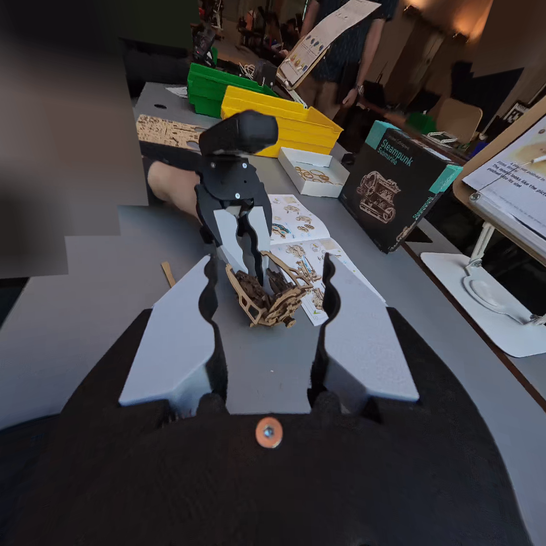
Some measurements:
(1) Give the depth of the point at (x=444, y=168) relative to the camera. Measure in inches.
Solution: 13 inches from the camera.
(2) depth from camera for the point at (x=347, y=82)
Measure in inches.
Solution: I'd say 60 inches.
(3) How far does the camera sit from the point at (x=133, y=263) in inches?
Solution: It's about 11 inches away.
(4) Say the depth of the point at (x=537, y=289). Measure in inches.
Solution: The camera is 39 inches from the point at (x=537, y=289).
(5) how much farther is the point at (x=134, y=62) compared to the point at (x=77, y=381)
Measure in inches.
Solution: by 24 inches
